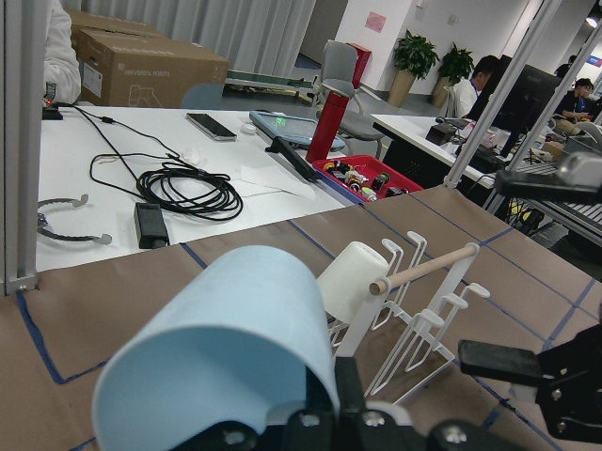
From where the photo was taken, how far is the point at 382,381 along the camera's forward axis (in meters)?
0.577

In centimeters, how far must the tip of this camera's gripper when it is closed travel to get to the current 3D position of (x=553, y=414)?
14.5

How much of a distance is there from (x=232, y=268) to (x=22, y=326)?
0.411 metres

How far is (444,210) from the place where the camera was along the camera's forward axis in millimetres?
1185

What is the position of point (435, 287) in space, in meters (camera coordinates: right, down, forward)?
(0.249, 0.115, 0.827)

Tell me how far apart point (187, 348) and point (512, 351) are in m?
0.190

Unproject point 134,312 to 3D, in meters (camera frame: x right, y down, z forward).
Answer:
(-0.208, 0.105, 0.538)

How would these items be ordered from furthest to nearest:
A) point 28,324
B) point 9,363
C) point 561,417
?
point 28,324 > point 9,363 > point 561,417

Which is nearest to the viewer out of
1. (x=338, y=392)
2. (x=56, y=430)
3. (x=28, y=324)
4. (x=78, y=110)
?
(x=338, y=392)

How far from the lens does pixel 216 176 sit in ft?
3.389

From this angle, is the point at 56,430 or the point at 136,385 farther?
the point at 56,430

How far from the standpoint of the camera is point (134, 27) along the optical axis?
3.097 metres

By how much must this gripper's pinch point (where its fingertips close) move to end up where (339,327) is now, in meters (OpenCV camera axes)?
(0.035, 0.076, 0.421)

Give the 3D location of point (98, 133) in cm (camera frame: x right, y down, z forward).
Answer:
(-49.6, -22.7, 105.5)

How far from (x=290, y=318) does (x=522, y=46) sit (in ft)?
4.048

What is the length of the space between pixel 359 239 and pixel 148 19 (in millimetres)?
3247

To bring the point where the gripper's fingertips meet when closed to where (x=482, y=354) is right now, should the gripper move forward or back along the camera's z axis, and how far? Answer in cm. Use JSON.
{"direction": "forward", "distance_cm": 9.0}

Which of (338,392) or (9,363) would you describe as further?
(9,363)

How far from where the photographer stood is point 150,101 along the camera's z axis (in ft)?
9.327

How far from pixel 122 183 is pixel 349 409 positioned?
0.890m

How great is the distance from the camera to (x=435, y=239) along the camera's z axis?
101.6 cm

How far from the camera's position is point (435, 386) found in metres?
0.609

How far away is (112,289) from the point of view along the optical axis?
556mm

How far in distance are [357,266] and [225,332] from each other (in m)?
0.337

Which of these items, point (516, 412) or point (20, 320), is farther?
point (516, 412)

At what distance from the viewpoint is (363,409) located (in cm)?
12.1

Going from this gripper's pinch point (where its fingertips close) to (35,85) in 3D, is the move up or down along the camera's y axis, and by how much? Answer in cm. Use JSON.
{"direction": "up", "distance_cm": 18.5}
